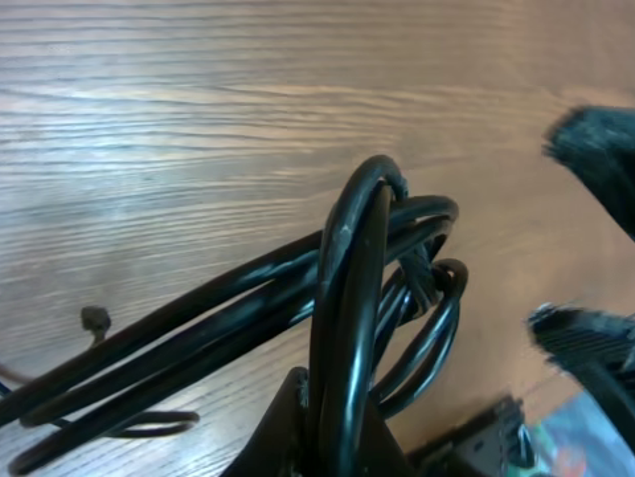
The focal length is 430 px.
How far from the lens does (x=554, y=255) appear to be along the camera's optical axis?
0.554m

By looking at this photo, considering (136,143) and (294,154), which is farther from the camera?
(294,154)

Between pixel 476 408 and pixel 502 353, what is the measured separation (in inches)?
2.84

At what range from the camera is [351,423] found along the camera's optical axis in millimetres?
65

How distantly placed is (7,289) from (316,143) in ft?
0.793

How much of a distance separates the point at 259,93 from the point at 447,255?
0.253 meters

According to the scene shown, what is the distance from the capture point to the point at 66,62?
275mm

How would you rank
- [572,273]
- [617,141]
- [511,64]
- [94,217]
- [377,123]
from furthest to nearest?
[572,273] → [511,64] → [377,123] → [94,217] → [617,141]

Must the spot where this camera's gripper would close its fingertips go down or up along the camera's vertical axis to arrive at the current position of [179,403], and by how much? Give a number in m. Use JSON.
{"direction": "down", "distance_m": 0.087}

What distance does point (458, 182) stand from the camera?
1.502 ft

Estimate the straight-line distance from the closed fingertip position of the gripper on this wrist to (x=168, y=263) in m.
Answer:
0.242

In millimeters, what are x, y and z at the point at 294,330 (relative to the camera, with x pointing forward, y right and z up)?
(365, -19, -78)

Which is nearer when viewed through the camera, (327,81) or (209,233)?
(209,233)

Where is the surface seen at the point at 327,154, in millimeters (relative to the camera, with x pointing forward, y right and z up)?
(374, 9, 73)

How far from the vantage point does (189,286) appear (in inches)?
12.59

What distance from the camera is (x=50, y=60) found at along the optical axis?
0.270m

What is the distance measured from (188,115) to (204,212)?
71mm

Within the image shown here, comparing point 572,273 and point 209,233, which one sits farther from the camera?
point 572,273

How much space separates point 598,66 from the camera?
593 millimetres

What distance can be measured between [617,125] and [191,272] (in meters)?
0.272

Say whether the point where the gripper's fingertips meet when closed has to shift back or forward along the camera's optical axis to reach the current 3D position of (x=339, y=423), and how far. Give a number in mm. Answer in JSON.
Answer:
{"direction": "back", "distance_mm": 29}

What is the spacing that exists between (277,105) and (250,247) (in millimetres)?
116

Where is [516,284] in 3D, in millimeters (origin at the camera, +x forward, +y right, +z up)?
(516, 243, -56)

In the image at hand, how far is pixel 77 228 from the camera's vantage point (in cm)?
28.1

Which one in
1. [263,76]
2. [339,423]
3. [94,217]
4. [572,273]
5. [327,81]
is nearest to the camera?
[339,423]

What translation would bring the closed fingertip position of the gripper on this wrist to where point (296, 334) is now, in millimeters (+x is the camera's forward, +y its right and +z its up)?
(272, -19, -48)

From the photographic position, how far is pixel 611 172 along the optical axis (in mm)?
143
